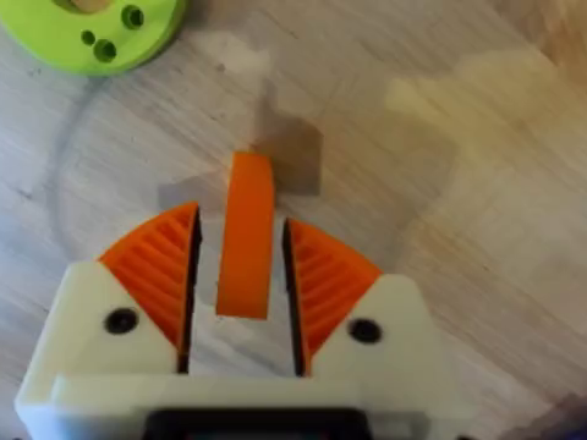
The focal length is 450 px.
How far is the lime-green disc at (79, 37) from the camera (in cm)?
19.9
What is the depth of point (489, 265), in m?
0.253
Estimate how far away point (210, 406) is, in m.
0.110
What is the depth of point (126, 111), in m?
0.227
